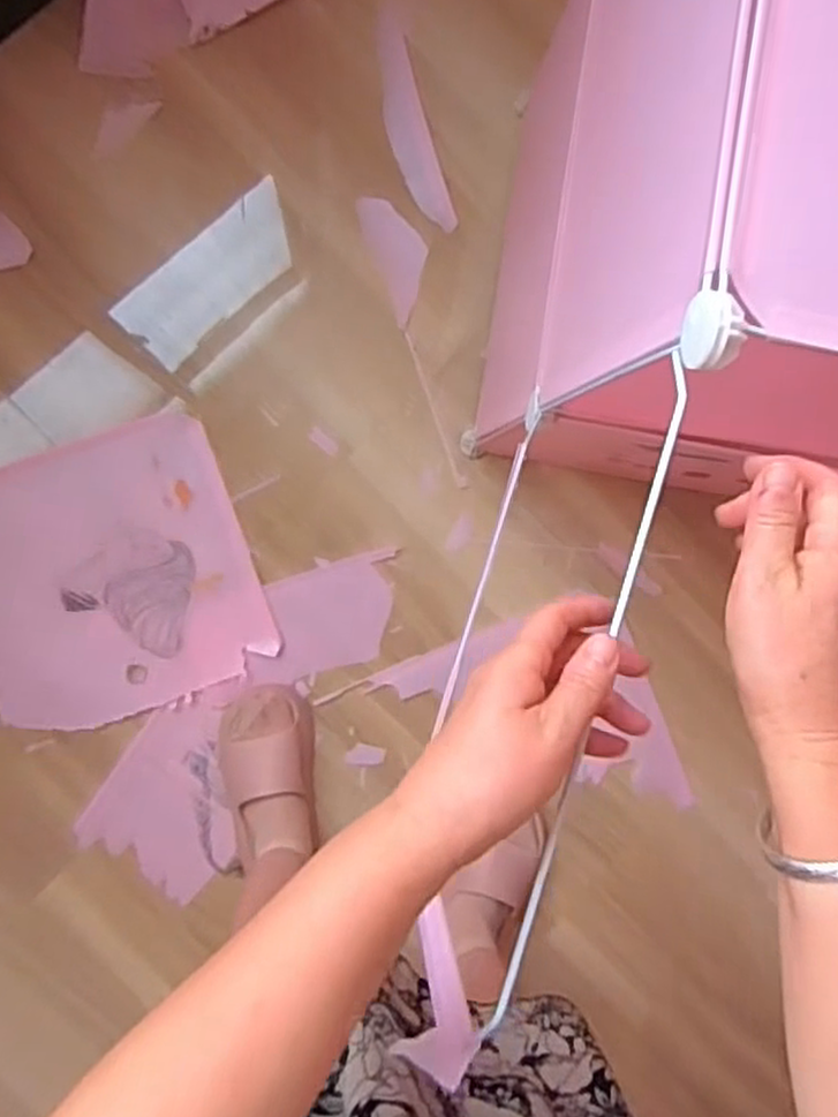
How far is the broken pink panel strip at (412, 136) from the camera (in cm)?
107.5
